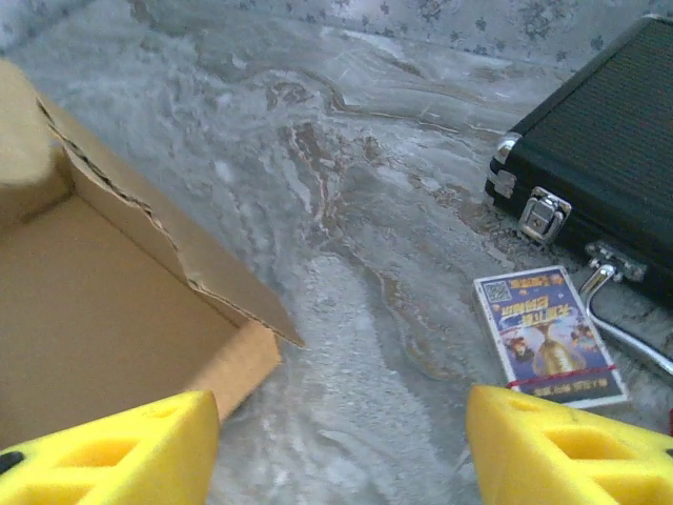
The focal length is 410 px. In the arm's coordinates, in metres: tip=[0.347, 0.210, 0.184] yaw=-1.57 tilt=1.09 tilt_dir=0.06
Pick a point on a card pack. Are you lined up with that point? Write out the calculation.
Card pack: at (547, 337)
Going straight down, the gripper lands at: (379, 496)
Error right in the image ≈ 0.106 m
Error up in the image ≈ 0.077 m
Image right, in the arm's axes = (cos(yaw), sin(yaw)) = (cos(-1.57), sin(-1.57)) = (0.001, -1.000)
Image up, in the arm's axes = (-sin(yaw), cos(yaw)) = (1.000, 0.001)
Move = error right * image right + error up * image up = 0.106 * (0.001, -1.000) + 0.077 * (1.000, 0.001) = (0.077, -0.106) m
Goal = tip + move = (0.347, 0.210) + (0.077, -0.106) = (0.424, 0.104) m
Distance to move = sqrt(0.077^2 + (-0.106)^2) = 0.131 m
Lined up (within 0.02 m)? 0.131 >= 0.02, so no
